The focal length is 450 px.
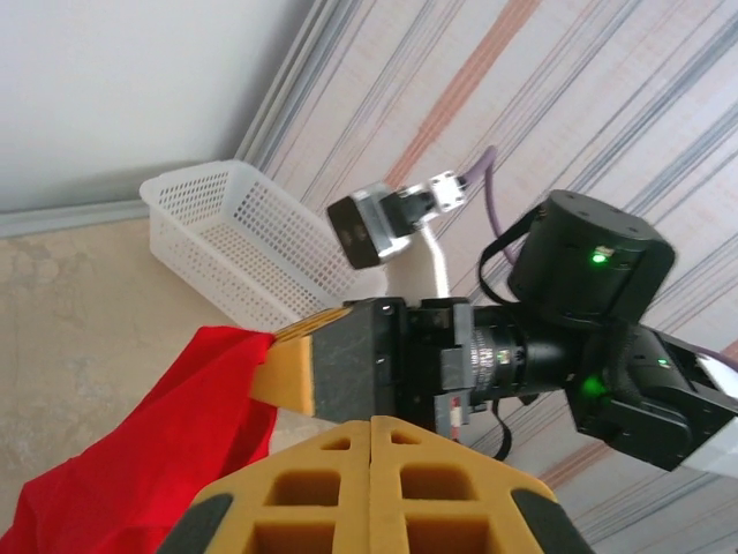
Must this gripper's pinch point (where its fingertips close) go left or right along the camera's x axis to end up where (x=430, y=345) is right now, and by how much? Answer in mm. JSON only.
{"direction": "right", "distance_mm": 31}

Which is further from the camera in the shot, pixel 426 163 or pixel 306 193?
pixel 306 193

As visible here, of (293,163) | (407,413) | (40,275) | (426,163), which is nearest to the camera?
(407,413)

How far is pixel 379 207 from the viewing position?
23.4cm

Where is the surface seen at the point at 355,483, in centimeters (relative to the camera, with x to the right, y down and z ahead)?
(-0.1, 3.1, 6.6)

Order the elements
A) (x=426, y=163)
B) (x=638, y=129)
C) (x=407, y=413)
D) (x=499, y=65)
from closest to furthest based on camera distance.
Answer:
(x=407, y=413) → (x=638, y=129) → (x=499, y=65) → (x=426, y=163)

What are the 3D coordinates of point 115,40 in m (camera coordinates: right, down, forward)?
(-0.318, -0.298, 0.569)

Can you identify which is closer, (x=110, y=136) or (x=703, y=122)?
(x=703, y=122)

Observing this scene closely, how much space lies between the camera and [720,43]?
1.732 feet

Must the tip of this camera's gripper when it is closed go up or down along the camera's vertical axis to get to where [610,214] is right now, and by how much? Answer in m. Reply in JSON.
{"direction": "up", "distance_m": 0.067}

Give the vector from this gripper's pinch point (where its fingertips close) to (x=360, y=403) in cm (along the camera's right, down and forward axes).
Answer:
(-0.3, 2.5, 11.4)

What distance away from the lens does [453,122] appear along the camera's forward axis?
0.683 m

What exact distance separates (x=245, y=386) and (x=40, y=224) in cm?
54.8

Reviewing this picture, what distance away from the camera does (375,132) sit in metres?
0.741

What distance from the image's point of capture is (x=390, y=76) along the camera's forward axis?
27.87 inches

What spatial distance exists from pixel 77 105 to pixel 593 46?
687 millimetres

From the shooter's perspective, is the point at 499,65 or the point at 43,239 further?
the point at 499,65

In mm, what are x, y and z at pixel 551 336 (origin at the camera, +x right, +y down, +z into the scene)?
(109, 36, 261)

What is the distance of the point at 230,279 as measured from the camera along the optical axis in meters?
0.587

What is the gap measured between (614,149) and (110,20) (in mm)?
666

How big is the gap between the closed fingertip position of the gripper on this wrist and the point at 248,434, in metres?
0.122

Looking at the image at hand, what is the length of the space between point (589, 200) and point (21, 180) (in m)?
0.699

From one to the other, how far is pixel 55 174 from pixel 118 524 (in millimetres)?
634

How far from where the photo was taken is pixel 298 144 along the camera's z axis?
31.87 inches

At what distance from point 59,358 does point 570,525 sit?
21.44 inches

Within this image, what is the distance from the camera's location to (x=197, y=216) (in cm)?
74.4

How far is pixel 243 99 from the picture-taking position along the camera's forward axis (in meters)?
0.828
